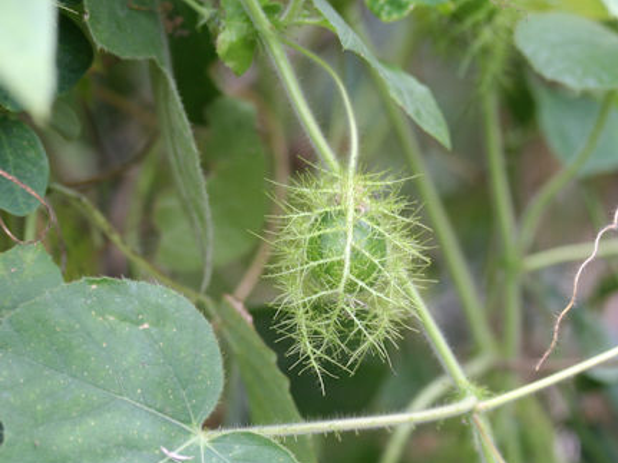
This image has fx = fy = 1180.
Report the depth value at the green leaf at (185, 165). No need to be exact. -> 23 cm
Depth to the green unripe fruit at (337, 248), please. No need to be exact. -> 21 cm
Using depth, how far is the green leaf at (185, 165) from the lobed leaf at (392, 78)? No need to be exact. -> 4 cm
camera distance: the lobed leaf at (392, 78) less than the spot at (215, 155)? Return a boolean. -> True
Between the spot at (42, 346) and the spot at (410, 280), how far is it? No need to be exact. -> 7 cm
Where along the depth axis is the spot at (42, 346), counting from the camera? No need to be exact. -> 20 cm
